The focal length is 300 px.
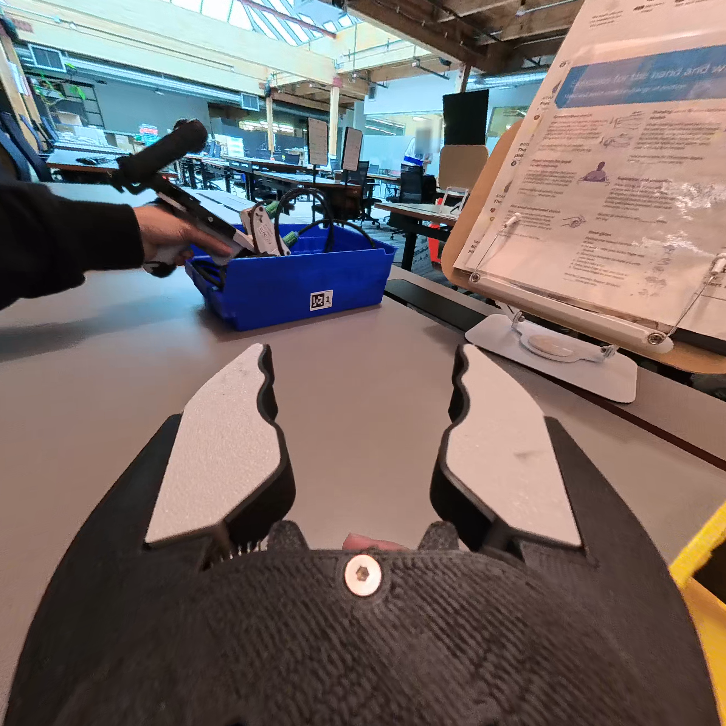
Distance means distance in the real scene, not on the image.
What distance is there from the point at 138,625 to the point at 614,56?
0.592 meters

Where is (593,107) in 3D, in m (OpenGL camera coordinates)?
(0.268, 0.297, -0.353)

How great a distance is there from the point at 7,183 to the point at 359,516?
0.448 m

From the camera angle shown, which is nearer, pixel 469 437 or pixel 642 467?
pixel 469 437

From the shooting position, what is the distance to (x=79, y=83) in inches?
186.43

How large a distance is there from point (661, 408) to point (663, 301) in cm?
16.0

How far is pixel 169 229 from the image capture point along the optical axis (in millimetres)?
384

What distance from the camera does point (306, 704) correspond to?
3.8 cm

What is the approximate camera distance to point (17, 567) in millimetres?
172

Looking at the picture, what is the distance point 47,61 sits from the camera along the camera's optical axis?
4.498 m

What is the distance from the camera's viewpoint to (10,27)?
13.464ft

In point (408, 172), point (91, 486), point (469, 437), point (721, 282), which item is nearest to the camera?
point (469, 437)

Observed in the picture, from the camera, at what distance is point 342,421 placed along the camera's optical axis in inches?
11.72

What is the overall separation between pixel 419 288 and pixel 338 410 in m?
0.443

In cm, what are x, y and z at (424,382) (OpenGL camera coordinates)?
(7.4, -2.4, -36.9)

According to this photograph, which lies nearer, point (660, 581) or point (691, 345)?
point (660, 581)

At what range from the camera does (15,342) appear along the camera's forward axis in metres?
0.349

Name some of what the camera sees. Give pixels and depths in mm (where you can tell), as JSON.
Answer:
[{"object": "switch", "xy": [261, 228], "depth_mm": 461}, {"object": "yellow bin", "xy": [699, 570]}, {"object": "document stand", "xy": [589, 196], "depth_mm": 346}]
